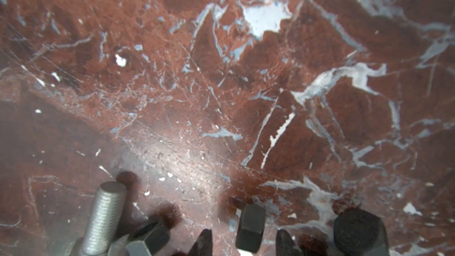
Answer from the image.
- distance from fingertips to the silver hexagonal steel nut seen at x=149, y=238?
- 5.1cm
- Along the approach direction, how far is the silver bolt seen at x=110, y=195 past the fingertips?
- 1.2cm
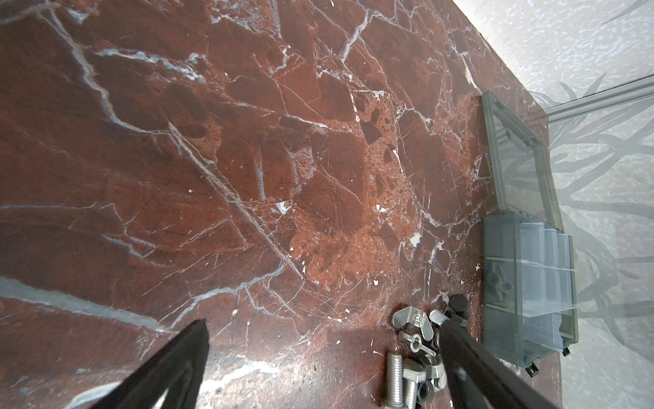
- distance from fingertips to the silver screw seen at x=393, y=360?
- 17.5cm
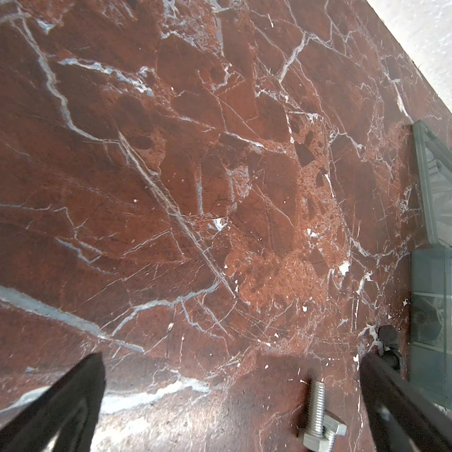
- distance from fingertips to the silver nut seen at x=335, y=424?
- 20.6cm
